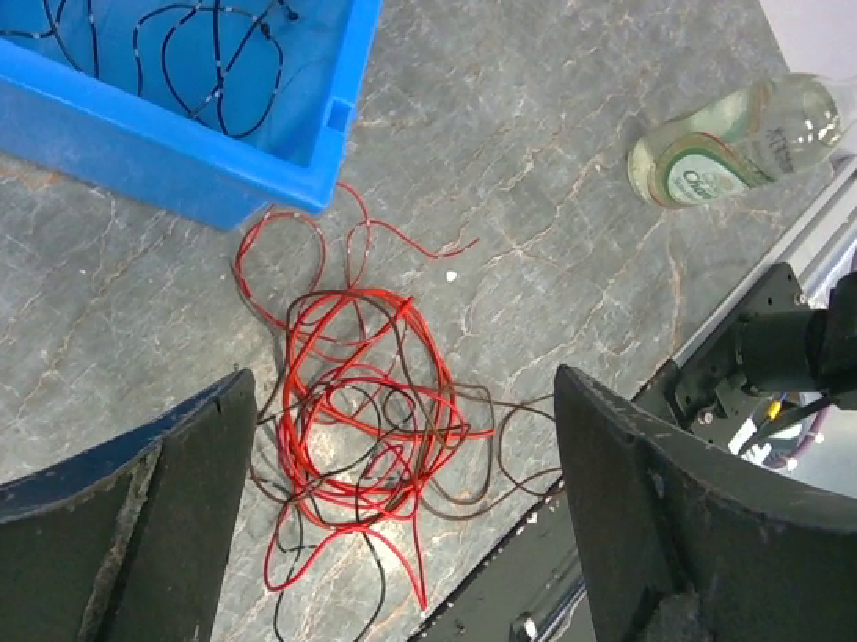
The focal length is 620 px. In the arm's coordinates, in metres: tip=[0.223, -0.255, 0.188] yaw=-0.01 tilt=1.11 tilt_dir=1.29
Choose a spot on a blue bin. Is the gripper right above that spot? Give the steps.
Blue bin: pixel (65, 101)
Where the gripper would land: (235, 402)
Offset right in the image: about -0.080 m
Offset up in the image: about 0.086 m
Image right, in the arm's axes = (cos(yaw), sin(yaw)) = (cos(-0.01), sin(-0.01)) = (1.000, -0.010)
Image up, in the arm's axes = (-sin(yaw), cos(yaw)) = (0.010, 1.000)
Move = offset right * image right + offset up * image up = -0.080 * (1.000, -0.010) + 0.086 * (0.010, 1.000) = (-0.079, 0.087) m
New position = tip + move = (0.223, -0.255) + (-0.079, 0.087) = (0.144, -0.168) m
Length of the move = sqrt((-0.079)^2 + 0.087^2) = 0.118 m
Lined up (within 0.02 m)? 0.118 >= 0.02, so no
